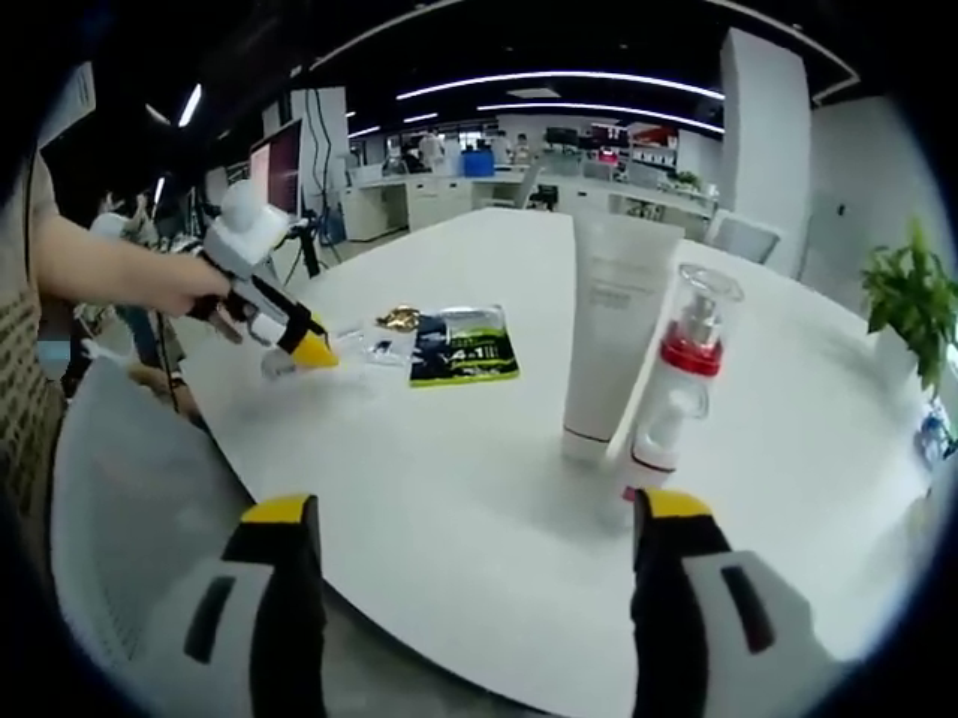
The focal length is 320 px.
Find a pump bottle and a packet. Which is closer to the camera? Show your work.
Pump bottle: at (677, 392), depth ≈ 12.9 cm
Packet: at (463, 347), depth ≈ 37.3 cm
Depths: 12.9 < 37.3
Answer: pump bottle
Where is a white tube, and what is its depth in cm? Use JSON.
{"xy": [611, 332], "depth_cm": 17.0}
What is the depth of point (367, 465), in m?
0.244
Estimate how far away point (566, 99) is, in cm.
386.1
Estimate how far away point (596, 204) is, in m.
2.010
